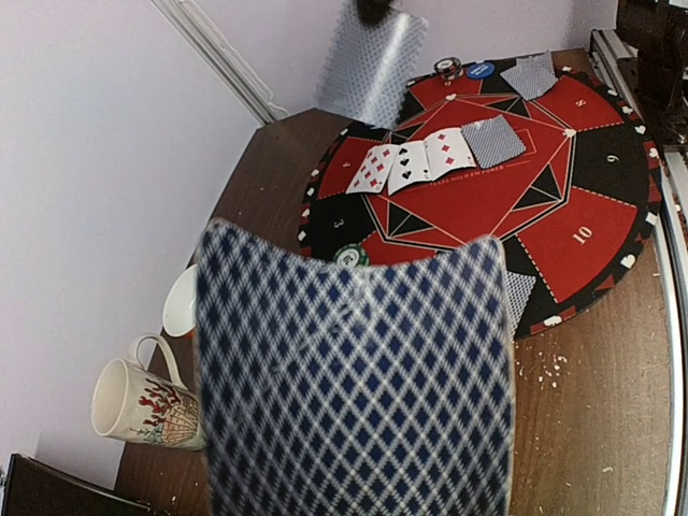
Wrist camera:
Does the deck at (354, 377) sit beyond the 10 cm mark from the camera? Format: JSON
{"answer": false}
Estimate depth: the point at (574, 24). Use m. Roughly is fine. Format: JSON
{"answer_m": 0.44}
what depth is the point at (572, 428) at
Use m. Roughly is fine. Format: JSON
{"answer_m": 0.23}
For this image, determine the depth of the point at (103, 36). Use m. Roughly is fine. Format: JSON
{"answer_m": 0.46}
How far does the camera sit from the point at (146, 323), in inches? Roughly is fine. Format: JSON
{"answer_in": 22}
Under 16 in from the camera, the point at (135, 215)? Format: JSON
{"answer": false}
